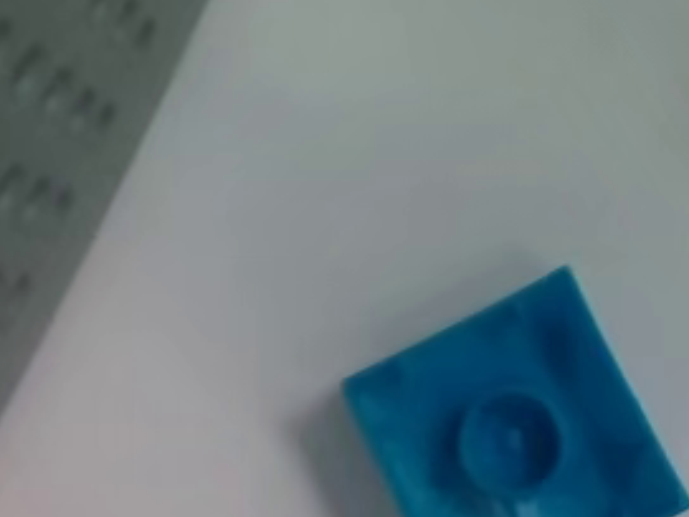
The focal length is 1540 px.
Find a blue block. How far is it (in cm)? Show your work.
Pixel: (512, 439)
Edges: (399, 505), (626, 388)
Span in pixels = √((626 - 399)² + (505 - 388)²) = 255 px
Physical span ≈ 3.1 cm
Distance from the camera = focal length · physical span / span in pixels = 1540 · 3.1 / 255 = 18.7 cm
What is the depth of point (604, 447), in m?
0.188
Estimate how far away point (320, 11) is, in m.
0.208
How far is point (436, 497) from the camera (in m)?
0.188
